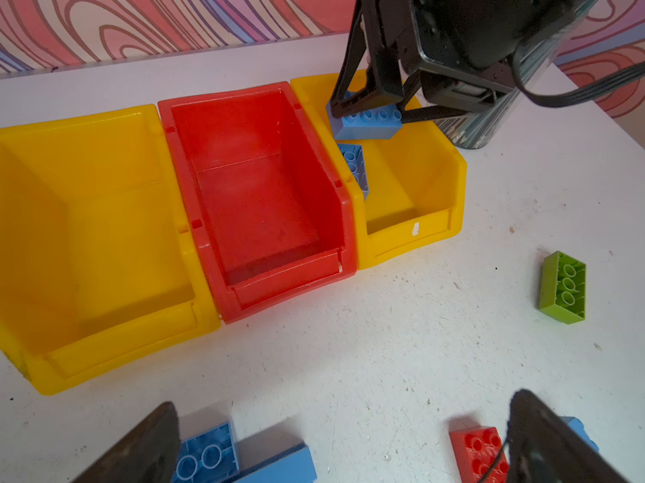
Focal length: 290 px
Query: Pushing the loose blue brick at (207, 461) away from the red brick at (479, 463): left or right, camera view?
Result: Left.
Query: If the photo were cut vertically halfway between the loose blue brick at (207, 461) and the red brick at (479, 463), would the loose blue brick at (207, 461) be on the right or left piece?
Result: Left.
